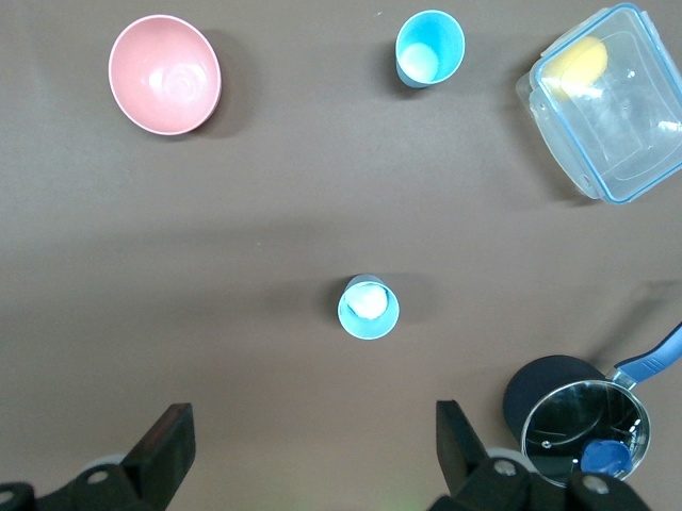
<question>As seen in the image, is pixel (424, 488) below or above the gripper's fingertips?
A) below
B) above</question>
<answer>A</answer>
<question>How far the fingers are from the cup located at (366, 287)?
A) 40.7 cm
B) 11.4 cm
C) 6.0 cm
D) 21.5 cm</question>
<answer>A</answer>
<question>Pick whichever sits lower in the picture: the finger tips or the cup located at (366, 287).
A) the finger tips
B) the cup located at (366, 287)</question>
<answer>A</answer>
